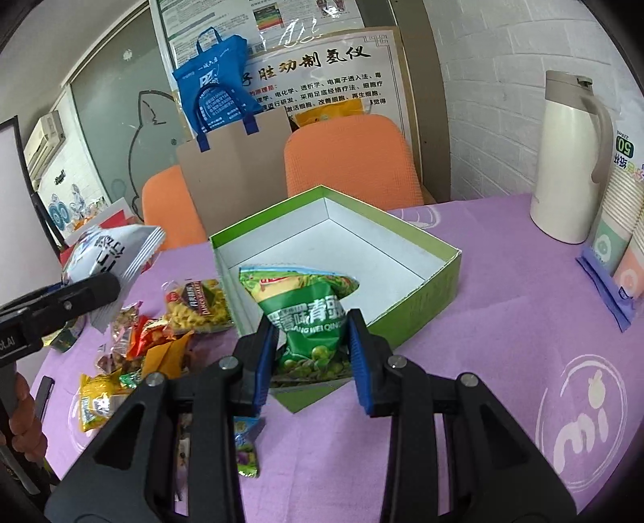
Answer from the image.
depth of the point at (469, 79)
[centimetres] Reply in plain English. The point at (469, 79) sits 47.9 cm from the camera.
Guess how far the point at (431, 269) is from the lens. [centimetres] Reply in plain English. Relative to the camera, the point at (431, 269) sits at a depth of 24.5 cm.
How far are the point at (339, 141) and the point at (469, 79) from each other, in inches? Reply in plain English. The point at (339, 141) and the point at (469, 79) are 18.4 in apart.
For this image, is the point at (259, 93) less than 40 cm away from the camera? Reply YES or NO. NO
